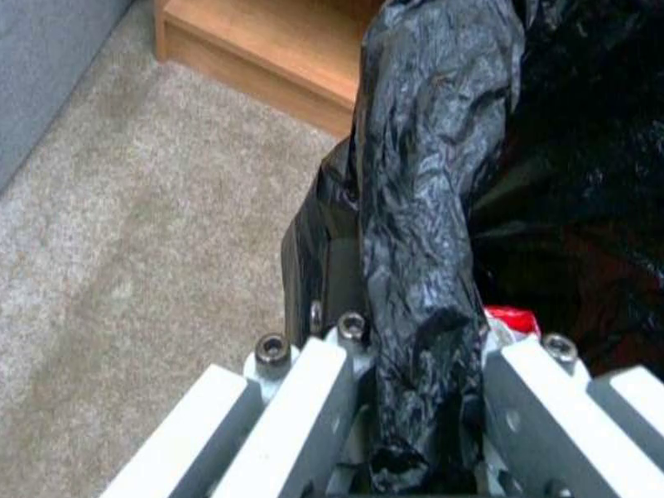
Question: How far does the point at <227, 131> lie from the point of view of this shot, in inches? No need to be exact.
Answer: 23

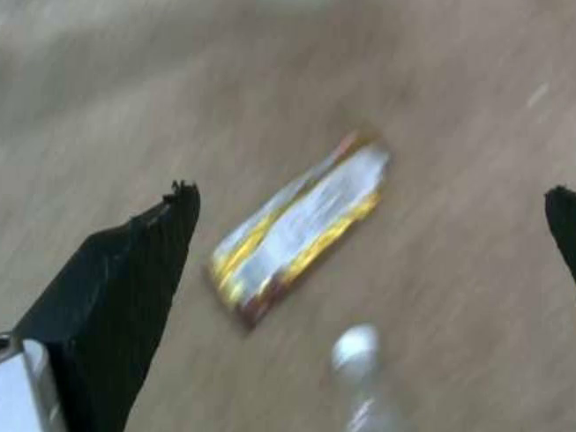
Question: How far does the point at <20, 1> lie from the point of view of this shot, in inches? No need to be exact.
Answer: 24

